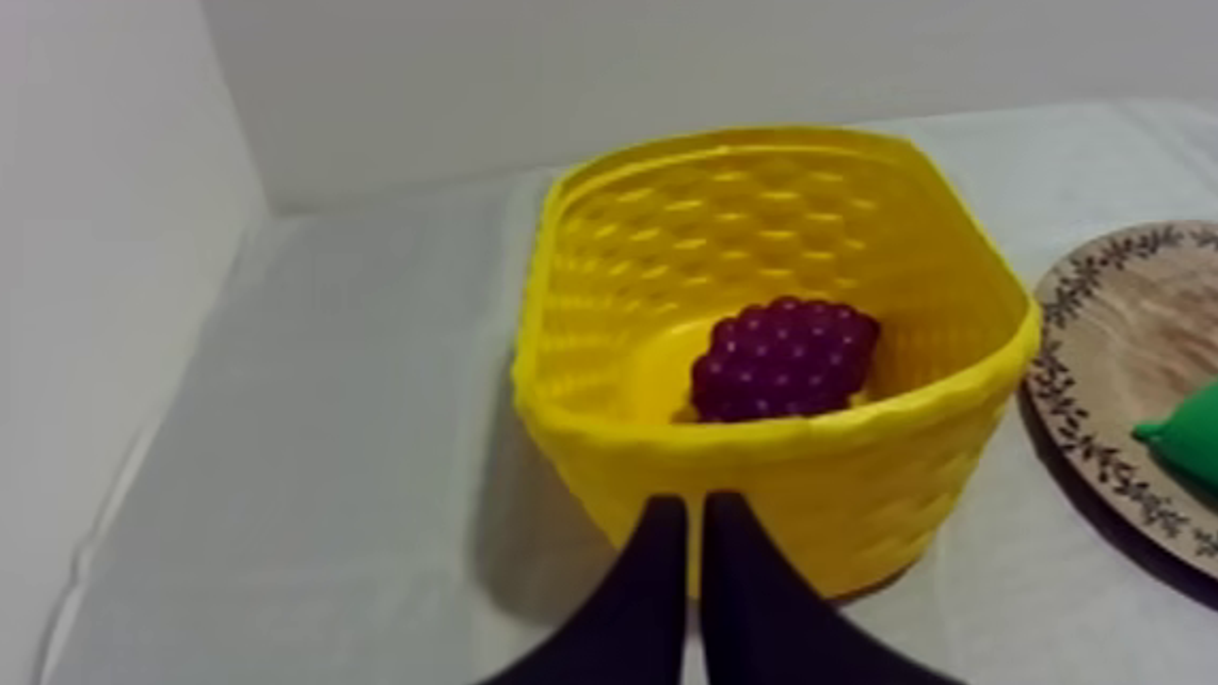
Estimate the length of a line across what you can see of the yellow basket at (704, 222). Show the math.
Physical span ≈ 17.6 cm
Edges: (517, 352), (1023, 368)
Span in pixels = √((1023 - 517)² + (368 - 352)²) = 506 px
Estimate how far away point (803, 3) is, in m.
0.627
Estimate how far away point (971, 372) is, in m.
0.253
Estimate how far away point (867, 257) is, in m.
0.440
